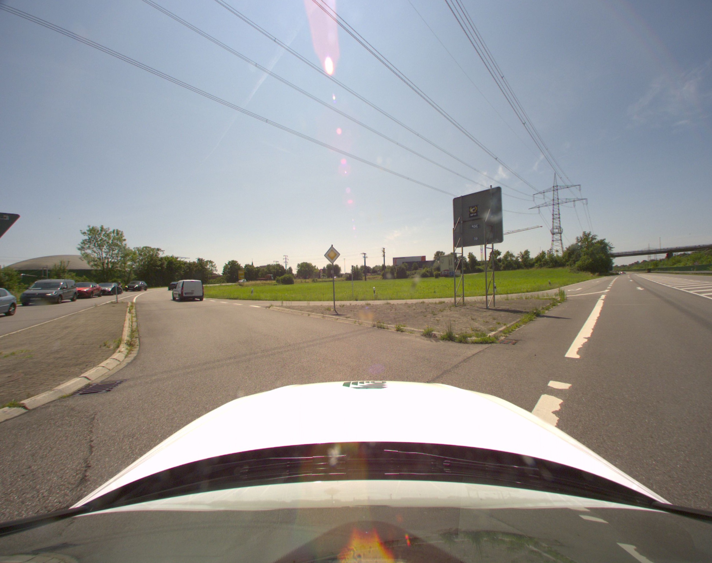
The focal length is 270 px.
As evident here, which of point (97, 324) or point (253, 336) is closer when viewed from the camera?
point (253, 336)

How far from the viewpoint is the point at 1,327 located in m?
5.62

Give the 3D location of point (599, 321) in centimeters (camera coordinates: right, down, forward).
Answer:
(735, 126, 822)

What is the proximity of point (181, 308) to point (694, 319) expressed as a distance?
22.4 meters

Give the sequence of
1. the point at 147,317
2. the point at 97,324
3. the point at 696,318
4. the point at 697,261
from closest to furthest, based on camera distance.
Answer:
the point at 696,318
the point at 97,324
the point at 147,317
the point at 697,261

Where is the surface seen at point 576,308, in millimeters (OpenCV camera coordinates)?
(9148, 1209, 11306)

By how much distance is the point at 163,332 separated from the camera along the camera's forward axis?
8.32 m

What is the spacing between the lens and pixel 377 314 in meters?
10.5

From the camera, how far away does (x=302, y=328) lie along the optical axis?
28.4 feet

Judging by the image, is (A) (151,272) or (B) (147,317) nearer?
(B) (147,317)

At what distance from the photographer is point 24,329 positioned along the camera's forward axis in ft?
31.5

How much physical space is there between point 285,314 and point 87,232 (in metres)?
51.2

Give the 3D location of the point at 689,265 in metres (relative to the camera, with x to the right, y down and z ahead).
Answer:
(72.09, -3.01, 58.54)

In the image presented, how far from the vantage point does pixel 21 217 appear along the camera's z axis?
5861mm

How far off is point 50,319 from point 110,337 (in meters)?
9.02

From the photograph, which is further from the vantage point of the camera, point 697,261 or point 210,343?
point 697,261

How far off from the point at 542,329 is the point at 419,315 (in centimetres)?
386

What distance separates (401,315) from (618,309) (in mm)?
8744

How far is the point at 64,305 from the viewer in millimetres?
19320

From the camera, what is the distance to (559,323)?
8.13 meters

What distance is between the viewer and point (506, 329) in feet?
24.1

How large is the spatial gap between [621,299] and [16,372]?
21770mm

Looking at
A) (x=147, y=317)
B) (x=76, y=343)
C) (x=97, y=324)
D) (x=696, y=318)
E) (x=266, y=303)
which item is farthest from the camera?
(x=266, y=303)
